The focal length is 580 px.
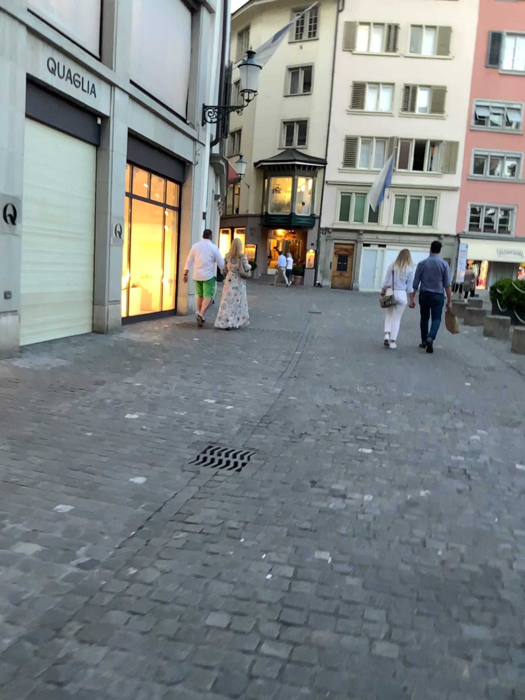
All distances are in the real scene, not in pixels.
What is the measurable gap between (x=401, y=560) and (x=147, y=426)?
2.42 metres

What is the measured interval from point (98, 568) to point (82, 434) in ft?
5.97

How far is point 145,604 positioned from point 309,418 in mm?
2921

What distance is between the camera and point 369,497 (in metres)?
3.34

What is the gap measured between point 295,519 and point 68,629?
129cm

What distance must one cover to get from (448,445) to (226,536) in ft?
7.52

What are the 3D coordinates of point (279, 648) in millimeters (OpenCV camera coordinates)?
(59, 1040, 1983)

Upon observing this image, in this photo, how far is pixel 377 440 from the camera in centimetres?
447

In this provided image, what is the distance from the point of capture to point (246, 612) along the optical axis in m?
2.18

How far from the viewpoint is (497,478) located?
12.4ft

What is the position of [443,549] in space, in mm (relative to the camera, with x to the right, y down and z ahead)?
(854, 975, 2742)

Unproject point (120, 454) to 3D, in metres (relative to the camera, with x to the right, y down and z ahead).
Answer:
(-0.93, 0.74, 3.85)

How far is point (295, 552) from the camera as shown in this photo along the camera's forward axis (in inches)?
105

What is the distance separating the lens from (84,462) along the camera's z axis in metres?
3.64

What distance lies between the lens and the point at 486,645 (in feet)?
6.73

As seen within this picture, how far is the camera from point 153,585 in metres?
2.34

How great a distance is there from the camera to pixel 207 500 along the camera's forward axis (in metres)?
3.21
